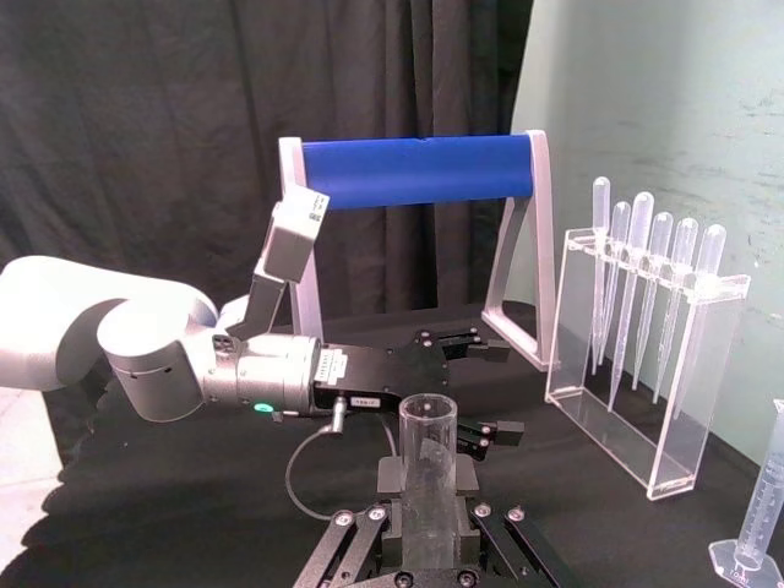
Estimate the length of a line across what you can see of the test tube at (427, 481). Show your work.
Physical size ~ 1.6 cm
Edges: (402, 481), (455, 481)
Size in pixels = 455 - 402 = 53 px
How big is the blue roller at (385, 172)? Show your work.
Physical size ~ 25.4 cm
Edges: (306, 176), (530, 167)
Size in pixels = sqrt((530 - 306)**2 + (176 - 167)**2) = 224 px
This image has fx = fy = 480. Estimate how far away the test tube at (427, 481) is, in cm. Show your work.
Depth = focal length * physical size / size in pixels = 480 * 1.6 / 53 = 14.5 cm
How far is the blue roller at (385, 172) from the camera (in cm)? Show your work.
Depth = focal length * physical size / size in pixels = 480 * 25.4 / 224 = 54.4 cm
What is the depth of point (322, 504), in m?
0.400
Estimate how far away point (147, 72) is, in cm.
108.7
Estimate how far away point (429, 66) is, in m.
0.891
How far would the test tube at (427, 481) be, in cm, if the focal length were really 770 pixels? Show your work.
Depth = focal length * physical size / size in pixels = 770 * 1.6 / 53 = 23.2 cm
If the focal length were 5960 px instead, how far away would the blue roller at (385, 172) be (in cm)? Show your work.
Depth = focal length * physical size / size in pixels = 5960 * 25.4 / 224 = 675.8 cm
